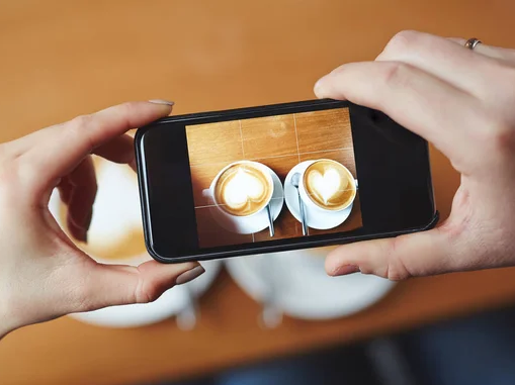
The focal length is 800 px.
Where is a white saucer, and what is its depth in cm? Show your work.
Position in the image: (113, 227)
Opposite edges: (95, 157), (160, 320)
Span in pixels = sqrt((160 - 95)^2 + (320 - 157)^2) = 175 px
True span: about 14.5 cm
Depth = focal length * true span / span in pixels = 800 * 14.5 / 175 = 66.3 cm
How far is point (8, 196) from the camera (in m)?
0.50
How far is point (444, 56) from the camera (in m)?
0.50
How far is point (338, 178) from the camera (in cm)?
51.6
